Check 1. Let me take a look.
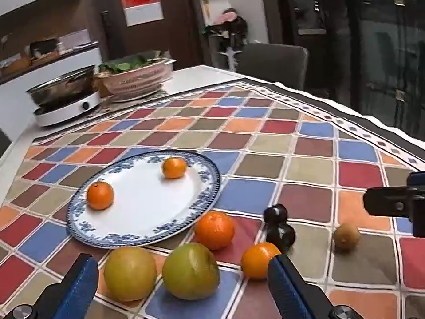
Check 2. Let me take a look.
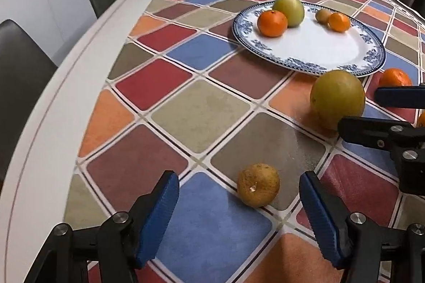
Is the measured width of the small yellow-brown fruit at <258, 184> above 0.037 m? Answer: no
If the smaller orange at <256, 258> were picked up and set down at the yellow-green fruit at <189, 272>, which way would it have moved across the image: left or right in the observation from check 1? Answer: left
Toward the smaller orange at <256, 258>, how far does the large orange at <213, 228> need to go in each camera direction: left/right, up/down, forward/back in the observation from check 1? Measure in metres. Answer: 0.033 m to the right, 0.021 m down, 0.035 m back
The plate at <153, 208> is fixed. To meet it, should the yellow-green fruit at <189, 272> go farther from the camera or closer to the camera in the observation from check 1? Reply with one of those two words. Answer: farther
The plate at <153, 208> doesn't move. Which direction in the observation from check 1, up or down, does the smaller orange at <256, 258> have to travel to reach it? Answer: up
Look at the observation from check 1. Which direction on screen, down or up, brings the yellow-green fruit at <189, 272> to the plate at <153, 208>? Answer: up
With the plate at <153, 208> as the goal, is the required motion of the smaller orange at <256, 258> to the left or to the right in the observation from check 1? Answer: left
